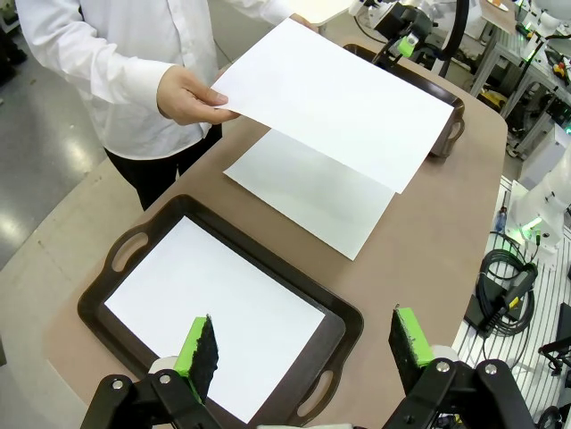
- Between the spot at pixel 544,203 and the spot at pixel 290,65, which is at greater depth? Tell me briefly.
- The spot at pixel 544,203, by depth.
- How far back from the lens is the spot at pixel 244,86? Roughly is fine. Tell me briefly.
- Roughly 43 cm from the viewpoint.
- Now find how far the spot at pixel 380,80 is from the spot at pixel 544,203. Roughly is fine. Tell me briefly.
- My estimate is 67 cm.
